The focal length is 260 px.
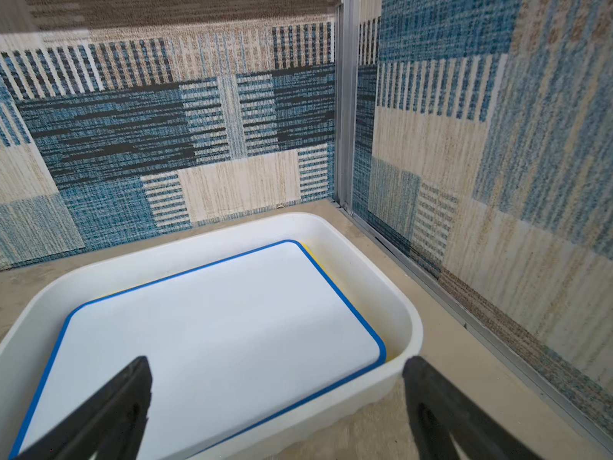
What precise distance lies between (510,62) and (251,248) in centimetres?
35.2

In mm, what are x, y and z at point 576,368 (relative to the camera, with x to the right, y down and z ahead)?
(257, 124, 280)

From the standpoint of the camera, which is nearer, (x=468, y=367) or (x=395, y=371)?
(x=395, y=371)

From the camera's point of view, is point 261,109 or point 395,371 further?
point 261,109

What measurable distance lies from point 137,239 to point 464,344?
579mm

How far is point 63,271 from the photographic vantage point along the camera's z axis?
40.2cm

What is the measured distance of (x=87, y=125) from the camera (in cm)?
40.9

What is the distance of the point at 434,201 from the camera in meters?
0.403

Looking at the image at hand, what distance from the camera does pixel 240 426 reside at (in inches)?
7.72

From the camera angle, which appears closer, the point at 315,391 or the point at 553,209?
the point at 315,391

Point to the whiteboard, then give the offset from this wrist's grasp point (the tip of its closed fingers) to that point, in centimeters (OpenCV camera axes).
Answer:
[217,319], offset (-9.4, 4.6, 19.3)

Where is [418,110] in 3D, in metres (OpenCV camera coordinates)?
(0.158, -0.161, 0.391)

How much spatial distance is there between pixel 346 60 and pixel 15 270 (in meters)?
0.703

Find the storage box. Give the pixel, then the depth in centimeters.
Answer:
(373, 270), 28.1 centimeters

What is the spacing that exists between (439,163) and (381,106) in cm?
15.1

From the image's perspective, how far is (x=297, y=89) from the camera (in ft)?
1.681

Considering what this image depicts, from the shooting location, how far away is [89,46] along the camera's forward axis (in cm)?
36.8

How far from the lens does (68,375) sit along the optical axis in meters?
0.222

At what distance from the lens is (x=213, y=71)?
0.447 m
